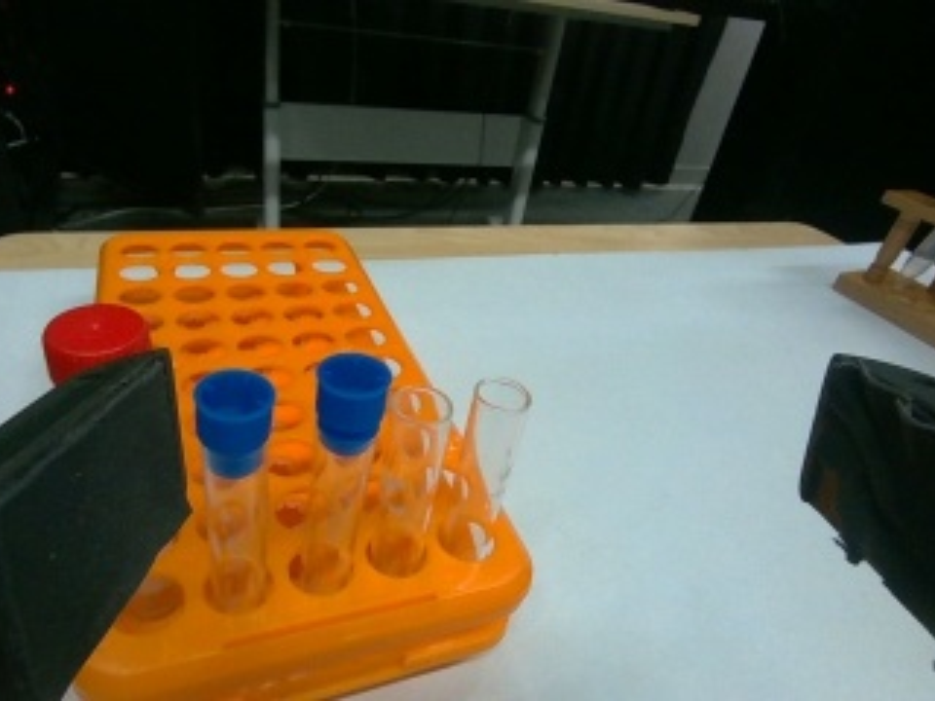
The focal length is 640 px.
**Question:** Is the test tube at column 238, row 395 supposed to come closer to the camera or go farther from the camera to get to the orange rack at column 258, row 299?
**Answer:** farther

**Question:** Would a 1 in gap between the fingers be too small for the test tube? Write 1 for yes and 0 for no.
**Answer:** 0

